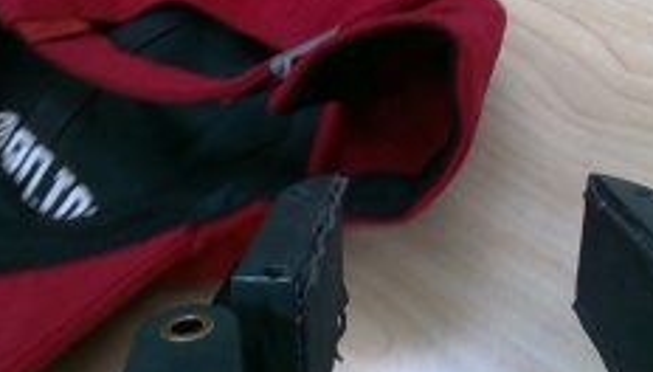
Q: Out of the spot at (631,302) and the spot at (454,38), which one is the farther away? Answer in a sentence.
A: Checking the spot at (631,302) against the spot at (454,38), the farther from the camera turns out to be the spot at (454,38).
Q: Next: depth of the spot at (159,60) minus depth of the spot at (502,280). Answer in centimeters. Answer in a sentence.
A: With the spot at (502,280) set to zero depth, the spot at (159,60) sits at 4.8 centimeters.
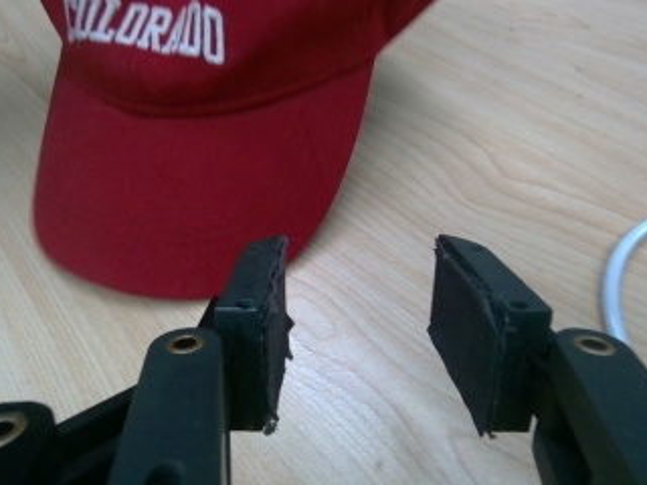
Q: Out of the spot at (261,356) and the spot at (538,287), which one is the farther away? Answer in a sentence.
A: Checking the spot at (261,356) against the spot at (538,287), the farther from the camera turns out to be the spot at (538,287).
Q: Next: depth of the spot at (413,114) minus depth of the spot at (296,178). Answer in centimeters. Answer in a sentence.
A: With the spot at (296,178) set to zero depth, the spot at (413,114) sits at 5.4 centimeters.
